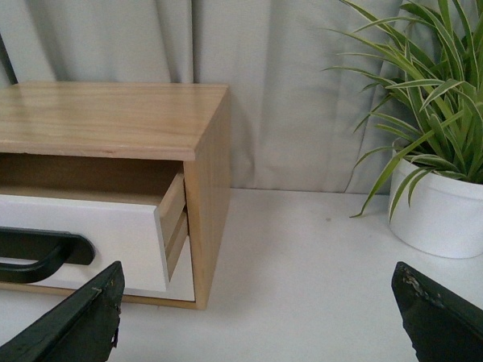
From the fingertips, the nearer of the drawer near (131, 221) and the similar potted plant is the drawer.
